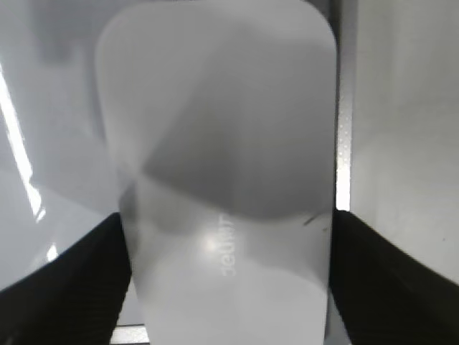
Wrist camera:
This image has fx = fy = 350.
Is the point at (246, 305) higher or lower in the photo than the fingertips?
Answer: Lower.
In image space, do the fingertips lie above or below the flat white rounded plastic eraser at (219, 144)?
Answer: Below.
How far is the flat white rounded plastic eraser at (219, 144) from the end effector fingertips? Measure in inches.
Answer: Roughly 1.6 inches.
